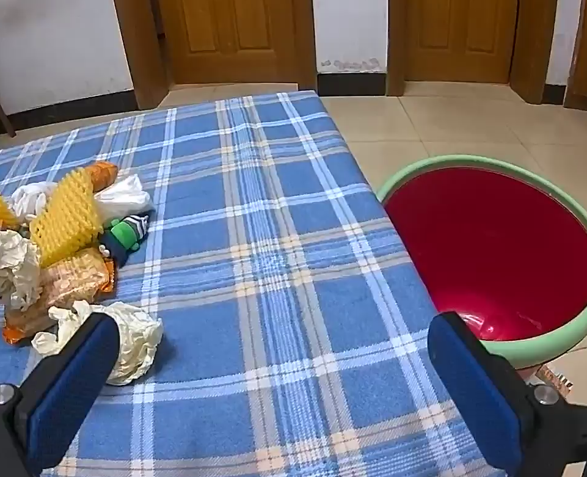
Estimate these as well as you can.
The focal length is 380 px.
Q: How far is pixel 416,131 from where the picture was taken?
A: 1.51 meters
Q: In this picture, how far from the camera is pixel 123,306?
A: 0.20 meters
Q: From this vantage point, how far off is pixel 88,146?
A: 0.43 meters
